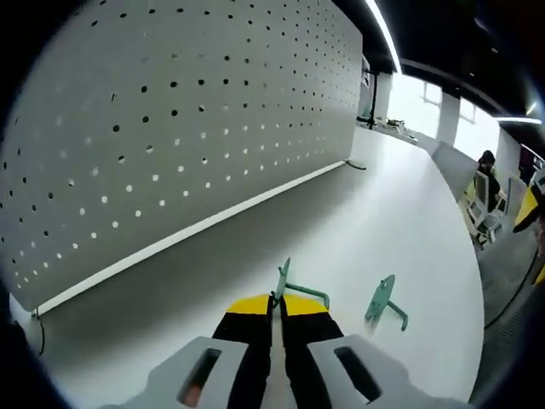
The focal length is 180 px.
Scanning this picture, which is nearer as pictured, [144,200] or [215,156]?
[144,200]

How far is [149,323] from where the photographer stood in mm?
95

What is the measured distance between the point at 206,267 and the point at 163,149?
0.111 m

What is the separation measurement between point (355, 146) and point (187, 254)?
675 mm

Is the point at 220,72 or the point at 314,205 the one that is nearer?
the point at 220,72

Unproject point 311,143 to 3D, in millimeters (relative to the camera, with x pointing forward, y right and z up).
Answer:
(281, 62, 110)

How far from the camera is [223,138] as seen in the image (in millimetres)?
165

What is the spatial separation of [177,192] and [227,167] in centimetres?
6.0

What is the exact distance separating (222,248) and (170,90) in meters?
0.154

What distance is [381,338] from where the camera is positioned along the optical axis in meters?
0.095

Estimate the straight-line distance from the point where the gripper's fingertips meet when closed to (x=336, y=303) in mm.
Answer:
60

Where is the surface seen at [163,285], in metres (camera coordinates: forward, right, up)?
(0.127, -0.097, -0.067)

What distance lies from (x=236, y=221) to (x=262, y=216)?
1.29 inches

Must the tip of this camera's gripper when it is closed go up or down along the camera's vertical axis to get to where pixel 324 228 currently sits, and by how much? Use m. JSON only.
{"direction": "up", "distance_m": 0.028}

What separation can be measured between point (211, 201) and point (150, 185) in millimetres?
73

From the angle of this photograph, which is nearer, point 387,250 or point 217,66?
point 217,66

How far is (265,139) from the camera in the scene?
0.206m

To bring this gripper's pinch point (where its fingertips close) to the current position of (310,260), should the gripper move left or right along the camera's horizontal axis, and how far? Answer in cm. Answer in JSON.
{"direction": "right", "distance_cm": 3.8}

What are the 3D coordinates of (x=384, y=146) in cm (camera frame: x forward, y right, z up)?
(74.8, 55.8, 31.7)

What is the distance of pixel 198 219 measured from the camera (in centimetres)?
18.5

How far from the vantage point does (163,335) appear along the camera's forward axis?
90 mm

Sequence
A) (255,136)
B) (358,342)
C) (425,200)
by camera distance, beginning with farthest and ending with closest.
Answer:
(425,200) → (255,136) → (358,342)

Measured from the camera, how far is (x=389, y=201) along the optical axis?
274 mm

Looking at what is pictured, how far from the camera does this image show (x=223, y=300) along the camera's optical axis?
0.126 m

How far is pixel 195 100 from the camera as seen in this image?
0.410 feet

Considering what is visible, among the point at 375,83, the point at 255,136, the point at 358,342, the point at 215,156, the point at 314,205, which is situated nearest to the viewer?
the point at 358,342

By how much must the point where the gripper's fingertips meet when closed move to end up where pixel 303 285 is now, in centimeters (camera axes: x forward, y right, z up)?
(1.8, 2.8, -1.4)
